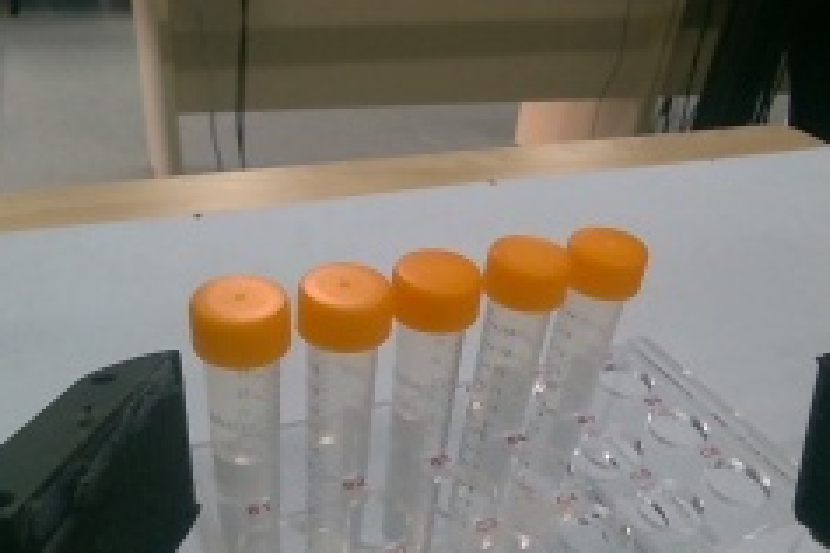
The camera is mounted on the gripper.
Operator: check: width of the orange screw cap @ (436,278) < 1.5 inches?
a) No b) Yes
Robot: b
